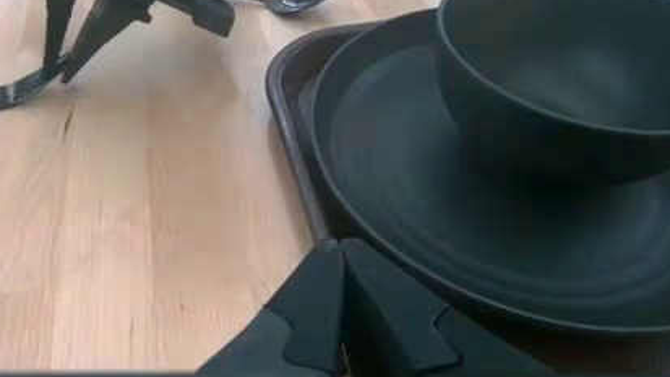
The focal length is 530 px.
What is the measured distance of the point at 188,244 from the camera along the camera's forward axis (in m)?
0.274

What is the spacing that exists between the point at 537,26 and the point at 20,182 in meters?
0.323

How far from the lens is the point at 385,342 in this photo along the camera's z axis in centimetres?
7.4

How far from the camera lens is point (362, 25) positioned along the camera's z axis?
1.251 feet

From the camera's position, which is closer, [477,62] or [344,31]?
[477,62]

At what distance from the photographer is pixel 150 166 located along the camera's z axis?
0.308m

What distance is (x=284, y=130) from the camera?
0.302 m

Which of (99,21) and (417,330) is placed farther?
(99,21)

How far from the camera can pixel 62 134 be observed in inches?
12.72

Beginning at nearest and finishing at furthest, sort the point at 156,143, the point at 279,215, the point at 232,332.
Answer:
1. the point at 232,332
2. the point at 279,215
3. the point at 156,143

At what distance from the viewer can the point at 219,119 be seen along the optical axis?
0.339 m

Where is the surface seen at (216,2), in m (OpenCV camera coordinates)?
(-0.084, -0.131, 0.362)

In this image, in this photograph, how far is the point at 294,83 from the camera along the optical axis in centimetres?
34.7

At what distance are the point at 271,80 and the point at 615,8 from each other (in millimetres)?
207

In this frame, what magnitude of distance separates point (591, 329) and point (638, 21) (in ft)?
0.625

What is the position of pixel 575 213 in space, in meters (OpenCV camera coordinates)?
(0.127, 0.013, 0.289)

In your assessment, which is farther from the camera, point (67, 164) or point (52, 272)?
point (67, 164)

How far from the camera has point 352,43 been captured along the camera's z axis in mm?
338

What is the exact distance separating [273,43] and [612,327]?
29.3cm

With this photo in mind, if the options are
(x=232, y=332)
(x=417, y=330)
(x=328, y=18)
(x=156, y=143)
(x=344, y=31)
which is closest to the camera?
(x=417, y=330)

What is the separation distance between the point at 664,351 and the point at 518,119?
0.124 metres

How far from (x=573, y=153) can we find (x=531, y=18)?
126 millimetres

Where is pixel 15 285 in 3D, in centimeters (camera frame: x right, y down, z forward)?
(-16.0, 4.8, 25.2)
